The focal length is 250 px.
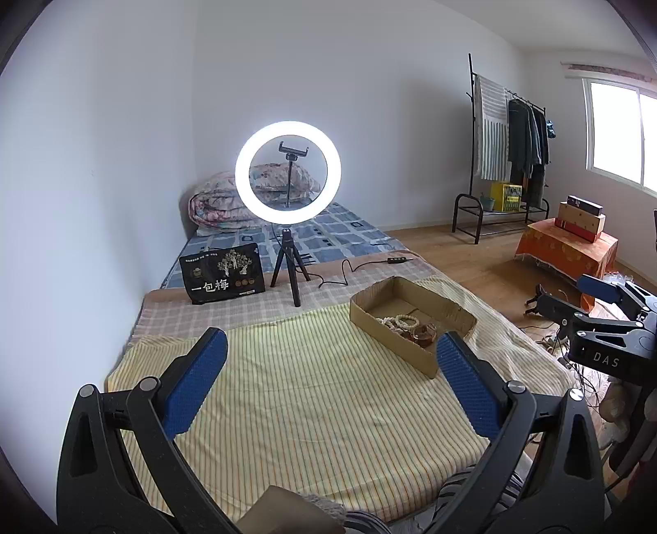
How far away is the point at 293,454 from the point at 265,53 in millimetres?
2100

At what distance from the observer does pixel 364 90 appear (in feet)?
5.411

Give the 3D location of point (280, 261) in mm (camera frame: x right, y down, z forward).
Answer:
(-140, 6, 711)

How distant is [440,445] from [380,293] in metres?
0.403

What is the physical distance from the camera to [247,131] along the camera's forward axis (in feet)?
5.098

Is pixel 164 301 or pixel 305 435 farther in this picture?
pixel 164 301

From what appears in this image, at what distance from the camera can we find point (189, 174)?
137.2 cm

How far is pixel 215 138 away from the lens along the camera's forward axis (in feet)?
4.920

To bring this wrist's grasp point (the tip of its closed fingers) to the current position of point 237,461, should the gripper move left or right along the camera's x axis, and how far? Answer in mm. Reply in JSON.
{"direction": "left", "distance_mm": 137}

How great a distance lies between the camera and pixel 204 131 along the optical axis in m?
1.453

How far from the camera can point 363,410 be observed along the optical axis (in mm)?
366

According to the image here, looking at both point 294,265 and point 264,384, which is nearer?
point 264,384

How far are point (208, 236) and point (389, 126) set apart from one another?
1595 mm

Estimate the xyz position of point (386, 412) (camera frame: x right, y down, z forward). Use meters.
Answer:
(0.094, 0.254, 0.358)

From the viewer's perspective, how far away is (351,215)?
1536 millimetres

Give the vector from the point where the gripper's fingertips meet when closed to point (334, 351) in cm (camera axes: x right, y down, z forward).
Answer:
(1.0, 15.5, 36.8)

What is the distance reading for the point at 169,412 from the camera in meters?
0.057

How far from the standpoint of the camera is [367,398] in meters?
0.388

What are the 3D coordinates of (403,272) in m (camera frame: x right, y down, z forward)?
(0.238, 0.043, 0.798)

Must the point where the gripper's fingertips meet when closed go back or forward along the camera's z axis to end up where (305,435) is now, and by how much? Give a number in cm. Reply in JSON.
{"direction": "forward", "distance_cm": 19.5}

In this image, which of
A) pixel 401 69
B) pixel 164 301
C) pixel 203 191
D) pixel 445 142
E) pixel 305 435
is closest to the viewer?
pixel 305 435

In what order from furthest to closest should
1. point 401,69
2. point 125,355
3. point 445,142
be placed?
1. point 445,142
2. point 401,69
3. point 125,355

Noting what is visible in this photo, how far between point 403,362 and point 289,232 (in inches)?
16.72

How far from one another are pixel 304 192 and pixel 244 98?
0.892 m

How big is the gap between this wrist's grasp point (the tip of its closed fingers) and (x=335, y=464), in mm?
298

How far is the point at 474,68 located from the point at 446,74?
42.2 centimetres

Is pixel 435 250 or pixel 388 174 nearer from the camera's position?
pixel 435 250
